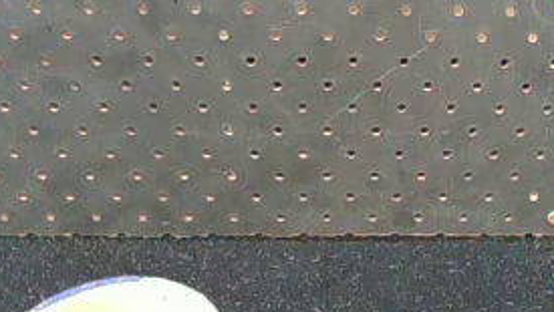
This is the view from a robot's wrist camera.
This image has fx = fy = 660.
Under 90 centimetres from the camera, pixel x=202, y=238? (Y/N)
Y
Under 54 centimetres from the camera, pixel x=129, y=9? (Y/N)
Y
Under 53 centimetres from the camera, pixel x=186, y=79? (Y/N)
Y
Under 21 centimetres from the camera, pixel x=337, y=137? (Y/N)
N
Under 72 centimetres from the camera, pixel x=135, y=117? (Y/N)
Y
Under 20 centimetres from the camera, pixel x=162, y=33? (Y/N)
N
